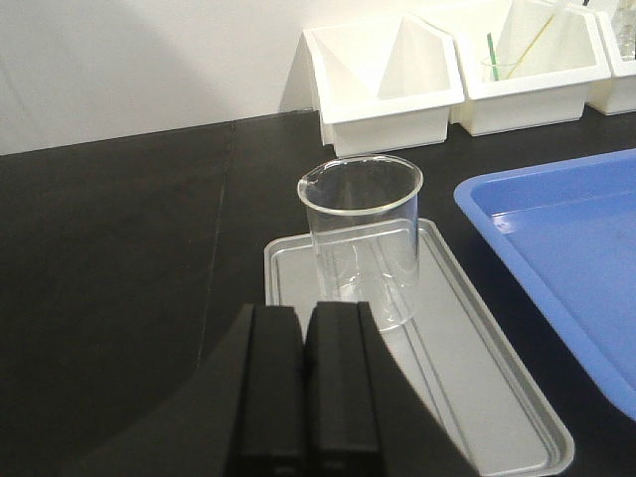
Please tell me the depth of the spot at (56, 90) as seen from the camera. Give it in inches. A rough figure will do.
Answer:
The camera is 28 inches from the spot at (56, 90).
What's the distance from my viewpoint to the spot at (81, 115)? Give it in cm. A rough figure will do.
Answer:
About 74 centimetres.
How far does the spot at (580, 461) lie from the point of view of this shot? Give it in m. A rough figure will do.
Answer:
0.24 metres.
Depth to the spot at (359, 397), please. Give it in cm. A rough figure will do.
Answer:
Estimated at 8 centimetres.
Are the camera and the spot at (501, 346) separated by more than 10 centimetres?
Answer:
yes
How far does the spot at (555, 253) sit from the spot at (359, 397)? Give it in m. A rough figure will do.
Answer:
Somewhere around 0.35 metres.
